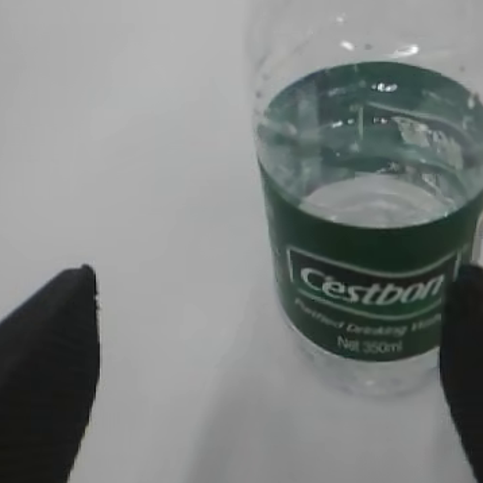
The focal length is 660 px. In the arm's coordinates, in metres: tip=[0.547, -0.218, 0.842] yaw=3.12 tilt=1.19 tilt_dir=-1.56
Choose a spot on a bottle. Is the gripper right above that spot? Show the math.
Bottle: at (381, 29)
Going straight down, the gripper lands at: (285, 449)
Gap right in the picture ≈ 0.054 m
Gap up in the picture ≈ 0.196 m
Picture right, in the arm's axes = (cos(yaw), sin(yaw)) = (cos(3.12), sin(3.12)) = (-1.000, 0.022)
Picture up, in the arm's axes = (-sin(yaw), cos(yaw)) = (-0.022, -1.000)
Move = gap right × picture right + gap up × picture up = 0.054 × (-1.000, 0.022) + 0.196 × (-0.022, -1.000) = (-0.058, -0.195) m
New position = tip + move = (0.547, -0.218) + (-0.058, -0.195) = (0.489, -0.413) m
Length of the move = √((-0.058)² + (-0.195)²) = 0.203 m
Lined up (within 0.02 m)? 0.203 ≥ 0.02, so no
